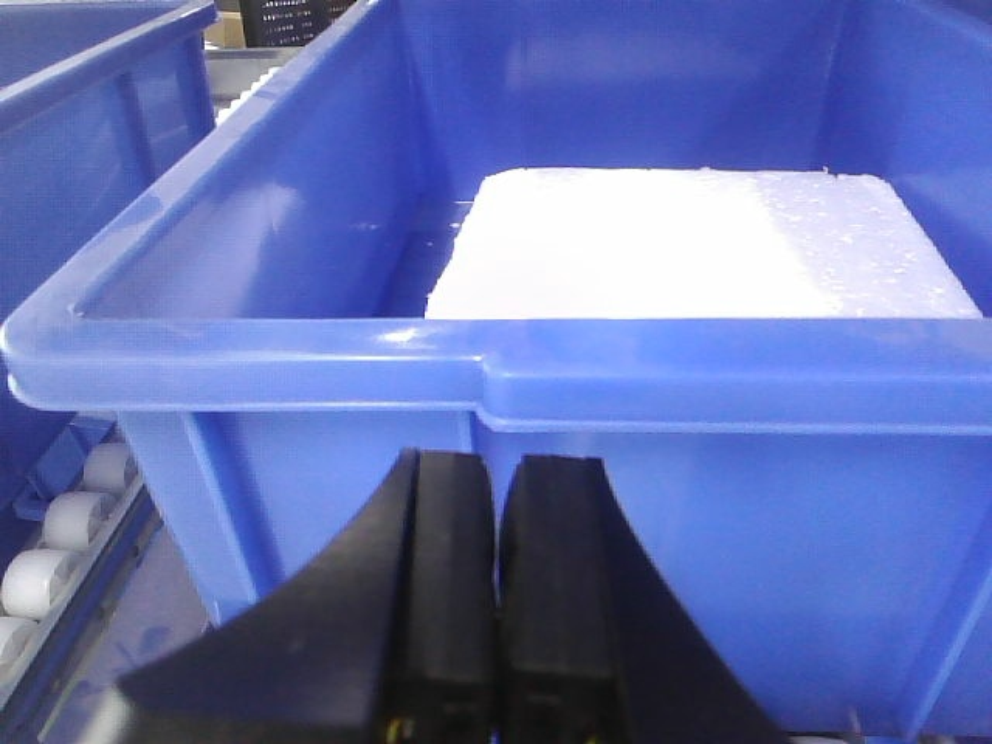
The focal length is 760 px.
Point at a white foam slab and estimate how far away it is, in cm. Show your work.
Position in the image: (555, 241)
Endpoints: (454, 244), (932, 244)
Size in pixels = 932 - 454 = 478 px
Physical size ~ 24.2 cm
Depth = focal length * physical size / size in pixels = 760 * 24.2 / 478 = 38.5 cm
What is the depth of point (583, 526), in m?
0.10
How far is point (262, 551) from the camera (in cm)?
22.5
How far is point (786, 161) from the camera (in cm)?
60.3
